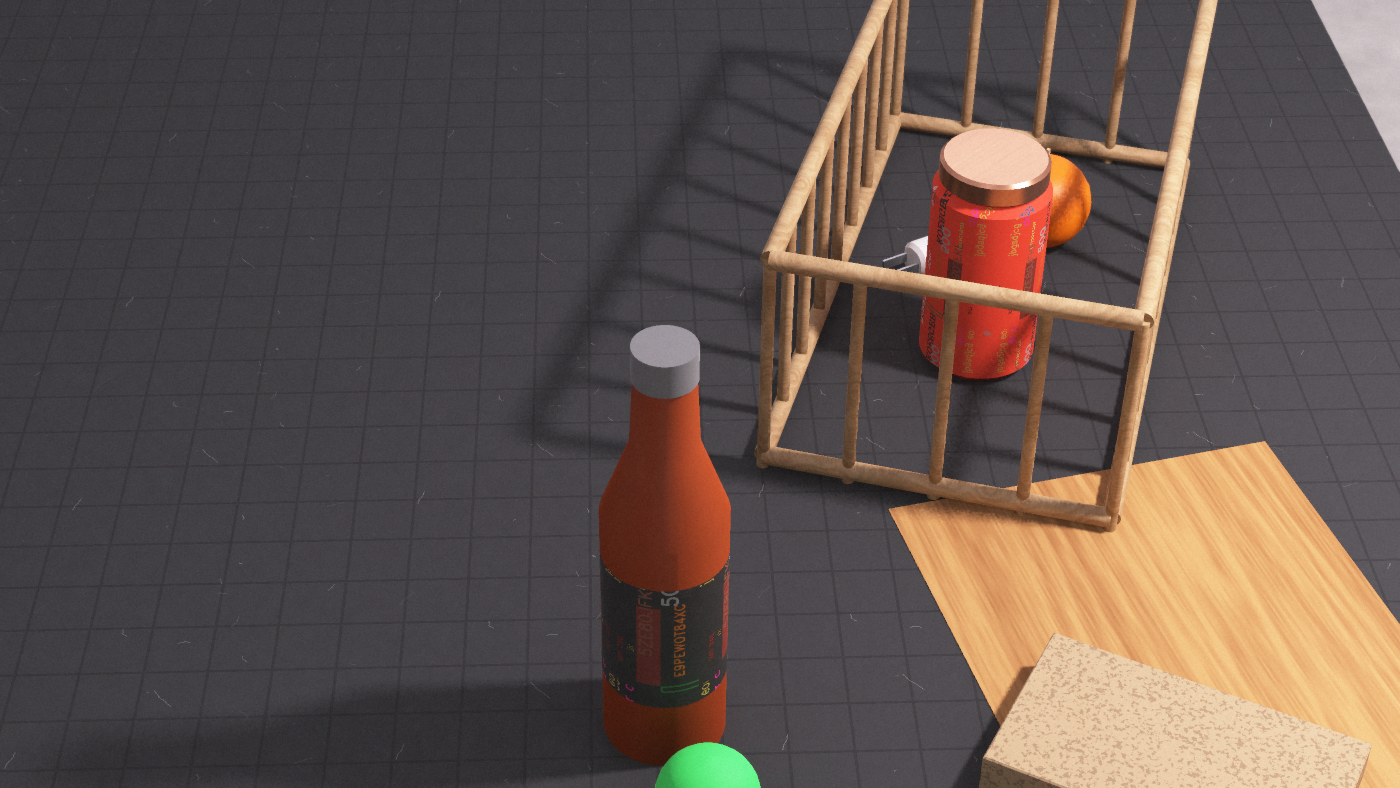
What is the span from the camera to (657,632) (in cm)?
104.0

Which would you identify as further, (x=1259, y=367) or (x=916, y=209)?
(x=916, y=209)

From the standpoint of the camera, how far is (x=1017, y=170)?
4.126 ft

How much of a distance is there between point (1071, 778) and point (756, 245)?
1.598 feet

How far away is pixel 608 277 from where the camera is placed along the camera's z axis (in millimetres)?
1410

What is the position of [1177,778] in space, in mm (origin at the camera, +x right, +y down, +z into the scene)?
(222, 179, 1060)

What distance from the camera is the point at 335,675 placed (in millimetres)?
1140

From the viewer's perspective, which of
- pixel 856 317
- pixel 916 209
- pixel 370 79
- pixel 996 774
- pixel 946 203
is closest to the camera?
pixel 996 774

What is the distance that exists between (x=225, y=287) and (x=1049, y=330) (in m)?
0.527

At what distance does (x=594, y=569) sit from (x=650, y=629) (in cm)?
16.8

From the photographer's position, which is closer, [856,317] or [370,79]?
[856,317]

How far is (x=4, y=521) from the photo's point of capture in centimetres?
122.8

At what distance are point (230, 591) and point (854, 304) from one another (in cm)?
35.8

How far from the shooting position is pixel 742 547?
1.218m

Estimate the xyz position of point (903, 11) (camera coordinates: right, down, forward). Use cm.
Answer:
(13.3, -25.0, 148.9)

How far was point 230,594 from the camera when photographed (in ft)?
3.889

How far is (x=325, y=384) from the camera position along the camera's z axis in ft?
4.343
